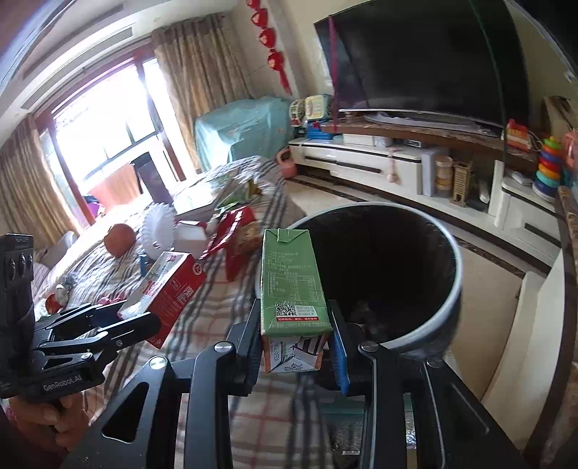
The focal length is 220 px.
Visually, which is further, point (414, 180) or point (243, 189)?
point (414, 180)

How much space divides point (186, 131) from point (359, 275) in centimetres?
253.4

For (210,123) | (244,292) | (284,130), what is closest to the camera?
(244,292)

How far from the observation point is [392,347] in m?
0.123

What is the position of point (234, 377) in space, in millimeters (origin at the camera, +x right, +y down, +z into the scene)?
(-21, 46, 68)

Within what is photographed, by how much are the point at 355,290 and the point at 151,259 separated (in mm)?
335

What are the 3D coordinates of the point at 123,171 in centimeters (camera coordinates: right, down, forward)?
(-289.6, -129.5, 278.6)

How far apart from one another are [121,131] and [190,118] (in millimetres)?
1972

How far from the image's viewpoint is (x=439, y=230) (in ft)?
0.651

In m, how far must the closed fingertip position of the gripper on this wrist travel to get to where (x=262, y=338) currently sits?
0.039

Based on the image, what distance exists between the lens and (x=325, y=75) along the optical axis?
4.567ft

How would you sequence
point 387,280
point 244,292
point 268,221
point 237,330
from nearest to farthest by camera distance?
point 237,330, point 244,292, point 387,280, point 268,221

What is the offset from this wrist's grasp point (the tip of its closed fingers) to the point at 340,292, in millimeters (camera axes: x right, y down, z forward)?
(67, 27, 184)

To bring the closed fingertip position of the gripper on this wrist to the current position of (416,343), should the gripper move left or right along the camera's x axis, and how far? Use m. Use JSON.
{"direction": "right", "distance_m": 0.080}

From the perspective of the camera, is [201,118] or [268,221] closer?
[268,221]

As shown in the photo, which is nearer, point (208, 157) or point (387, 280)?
point (387, 280)

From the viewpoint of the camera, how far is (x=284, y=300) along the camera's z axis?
0.352ft

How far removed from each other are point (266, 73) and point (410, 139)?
77.61 inches

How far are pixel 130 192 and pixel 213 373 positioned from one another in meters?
4.157

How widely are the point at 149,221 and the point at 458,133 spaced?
3.648 feet

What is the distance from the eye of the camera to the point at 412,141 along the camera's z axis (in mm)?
960

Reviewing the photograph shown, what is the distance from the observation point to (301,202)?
1.468 meters

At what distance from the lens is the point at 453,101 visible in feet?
2.195

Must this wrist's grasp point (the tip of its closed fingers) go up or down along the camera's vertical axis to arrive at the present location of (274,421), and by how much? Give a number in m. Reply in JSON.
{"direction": "down", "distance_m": 0.096}

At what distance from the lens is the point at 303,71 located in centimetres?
151.9

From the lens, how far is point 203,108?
2043 millimetres

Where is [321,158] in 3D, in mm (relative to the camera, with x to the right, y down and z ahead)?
(198, -633, 1482)
